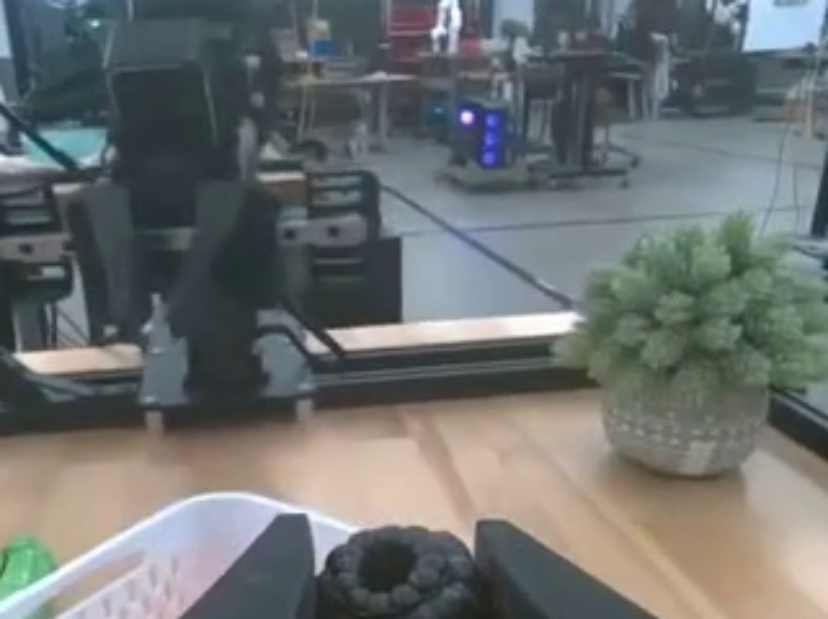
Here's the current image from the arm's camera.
[request] Would the potted plant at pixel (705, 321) sit on the left once the photo is rotated through 180 degrees?
A: yes
B: no
[reply] A
[request] Should a rope on the potted plant be pulled rightwards to centre it in the frame?
A: no
B: yes
[reply] A
